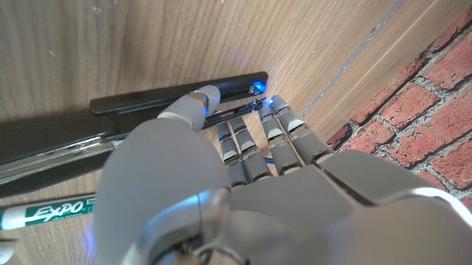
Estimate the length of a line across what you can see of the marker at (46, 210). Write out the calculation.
True size ≈ 1.7 cm
Endpoints: (45, 202), (48, 221)
Size in the image = √((48 - 45)² + (221 - 202)²) = 19 px
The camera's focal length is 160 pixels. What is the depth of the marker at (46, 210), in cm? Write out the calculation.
Depth = focal length × true size / size in the image = 160 × 1.7 / 19 = 14.3 cm
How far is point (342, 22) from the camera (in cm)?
18.2
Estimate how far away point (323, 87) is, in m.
0.265
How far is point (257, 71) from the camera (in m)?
0.171
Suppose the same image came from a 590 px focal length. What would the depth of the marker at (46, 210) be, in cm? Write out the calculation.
Depth = focal length × true size / size in the image = 590 × 1.7 / 19 = 52.8 cm
